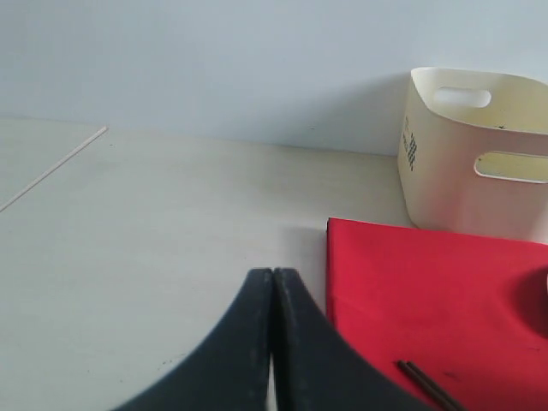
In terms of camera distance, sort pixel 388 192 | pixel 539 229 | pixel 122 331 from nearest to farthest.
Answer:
pixel 122 331 < pixel 539 229 < pixel 388 192

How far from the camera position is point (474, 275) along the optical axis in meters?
0.42

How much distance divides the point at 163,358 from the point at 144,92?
18.61 inches

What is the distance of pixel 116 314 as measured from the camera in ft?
1.21

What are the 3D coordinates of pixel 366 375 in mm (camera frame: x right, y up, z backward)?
(15, -30, -69)

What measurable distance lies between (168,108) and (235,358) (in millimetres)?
661

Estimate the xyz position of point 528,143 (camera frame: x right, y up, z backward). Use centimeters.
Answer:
(24.8, 4.2, -41.2)

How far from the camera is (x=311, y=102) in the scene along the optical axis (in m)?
0.66

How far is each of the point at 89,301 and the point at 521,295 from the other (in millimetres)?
395

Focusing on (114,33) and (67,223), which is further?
(114,33)

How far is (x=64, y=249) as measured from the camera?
0.44m

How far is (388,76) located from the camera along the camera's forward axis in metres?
0.63

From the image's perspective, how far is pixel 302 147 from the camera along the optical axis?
696mm

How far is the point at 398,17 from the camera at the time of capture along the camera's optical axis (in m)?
0.59

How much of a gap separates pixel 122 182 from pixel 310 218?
0.836 feet

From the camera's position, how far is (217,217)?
504mm

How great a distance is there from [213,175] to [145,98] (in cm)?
20.5

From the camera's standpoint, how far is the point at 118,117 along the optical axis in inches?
28.10

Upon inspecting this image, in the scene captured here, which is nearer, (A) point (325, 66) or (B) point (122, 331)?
(B) point (122, 331)

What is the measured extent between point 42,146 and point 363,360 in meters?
0.69

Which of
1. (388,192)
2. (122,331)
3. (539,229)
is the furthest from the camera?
(388,192)

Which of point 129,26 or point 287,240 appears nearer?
point 287,240

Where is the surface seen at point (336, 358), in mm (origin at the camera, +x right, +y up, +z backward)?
(11, -30, -74)
